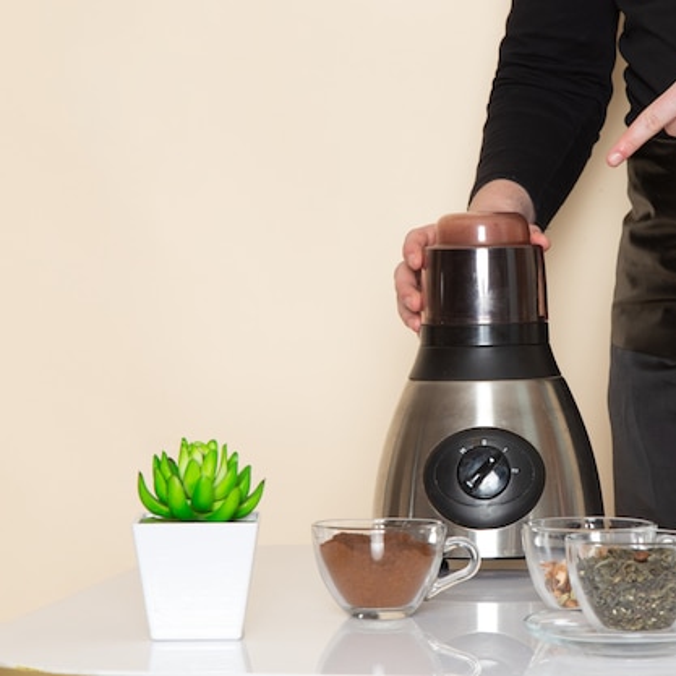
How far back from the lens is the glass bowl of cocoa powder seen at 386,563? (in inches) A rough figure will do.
The glass bowl of cocoa powder seen at 386,563 sits about 61 in away.
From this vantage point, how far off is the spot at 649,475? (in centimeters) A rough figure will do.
It's roughly 227 cm from the lens.
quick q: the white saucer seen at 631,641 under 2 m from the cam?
Yes.
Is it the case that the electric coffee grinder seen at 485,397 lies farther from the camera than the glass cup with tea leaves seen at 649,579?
Yes.
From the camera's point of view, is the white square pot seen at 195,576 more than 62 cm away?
Yes.
